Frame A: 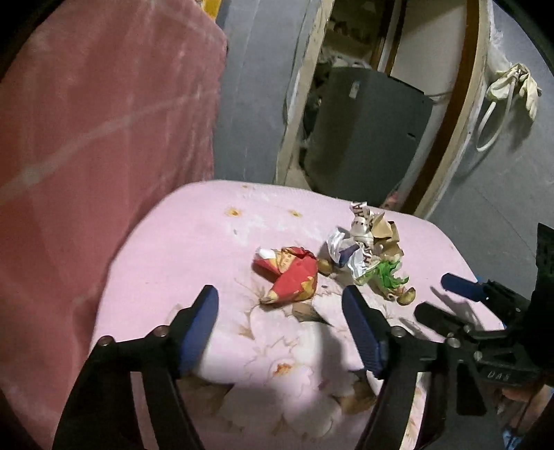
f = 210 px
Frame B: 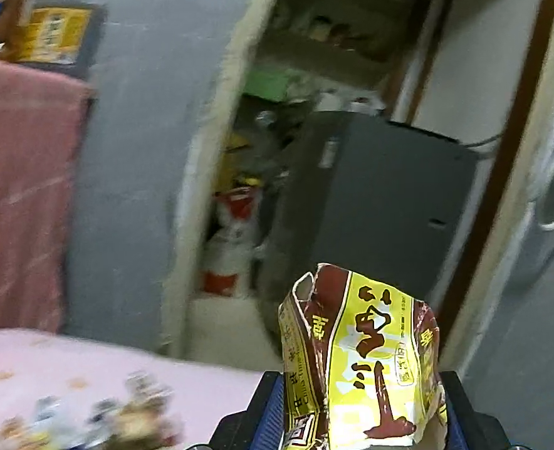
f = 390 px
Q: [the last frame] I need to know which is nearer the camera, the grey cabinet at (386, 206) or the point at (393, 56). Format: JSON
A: {"estimate": "grey cabinet at (386, 206)"}
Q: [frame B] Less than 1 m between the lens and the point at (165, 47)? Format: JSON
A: {"estimate": true}
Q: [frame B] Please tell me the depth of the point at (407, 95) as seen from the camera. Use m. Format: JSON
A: {"estimate_m": 1.838}
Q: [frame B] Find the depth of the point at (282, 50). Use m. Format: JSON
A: {"estimate_m": 1.824}
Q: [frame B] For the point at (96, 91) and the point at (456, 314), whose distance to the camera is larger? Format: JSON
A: {"estimate": "point at (456, 314)"}
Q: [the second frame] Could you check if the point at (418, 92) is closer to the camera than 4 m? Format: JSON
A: {"estimate": true}
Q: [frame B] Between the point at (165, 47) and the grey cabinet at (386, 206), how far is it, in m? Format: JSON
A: {"estimate_m": 0.797}
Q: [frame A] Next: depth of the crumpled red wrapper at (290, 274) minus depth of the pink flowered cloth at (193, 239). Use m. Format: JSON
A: {"estimate_m": -0.032}
